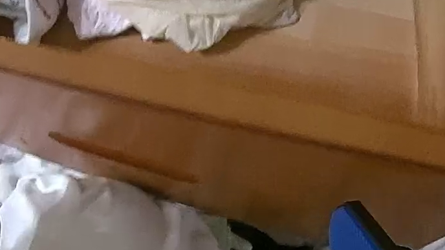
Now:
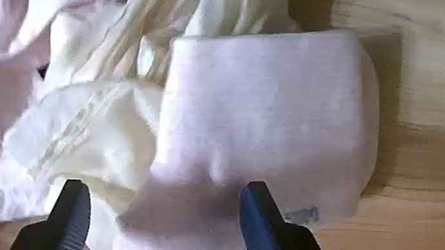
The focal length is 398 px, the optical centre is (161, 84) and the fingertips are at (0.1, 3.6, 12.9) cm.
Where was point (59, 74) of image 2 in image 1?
out of view
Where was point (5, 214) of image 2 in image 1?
[95, 30]
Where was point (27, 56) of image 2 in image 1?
out of view
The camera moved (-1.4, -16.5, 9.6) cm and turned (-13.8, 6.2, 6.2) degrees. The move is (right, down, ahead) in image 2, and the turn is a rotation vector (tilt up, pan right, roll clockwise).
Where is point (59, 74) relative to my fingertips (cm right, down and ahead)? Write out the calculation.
Match in image 1: out of view, so can't triangulate
Estimated depth ≈ 15.7 cm
Right of the camera = (x - centre x) * depth / focal length = (59 - 161) * 15.7 / 398 = -4.0 cm
Down from the camera = (y - centre y) * depth / focal length = (74 - 84) * 15.7 / 398 = -0.4 cm
From the fingertips = (right, down, depth) - fingertips = (-4.0, -0.4, 15.7) - (0.1, 3.6, 12.9) = (-4.1, -4.0, 2.8) cm
Between the fingers? no
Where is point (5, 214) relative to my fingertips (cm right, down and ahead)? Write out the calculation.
Match in image 1: (95, 30)
Lens distortion: large, but it has little effect on this depth
With the camera's turn undone = (95, 30) rotated by (13.8, -6.2, -6.2) degrees = (32, -65)
Shift in y = -65 - 214 = -279 px
Pixels from centre = -65 - 84 = -149 px
Depth = (focal length * move down - pixels from centre * move ahead) / shift = (398 * (-16.5) - (-149) * 9.6) / (-279) = (-6567 - (-1430.4)) / (-279) = -5136.6 / (-279) = 18.4 cm
Right of the camera ≈ -7.9 cm
Down from the camera ≈ 6.6 cm
From the fingertips = (right, down, depth) - fingertips = (-7.9, 6.6, 18.4) - (0.1, 3.6, 12.9) = (-8.0, 3.0, 5.5) cm
Between the fingers? no
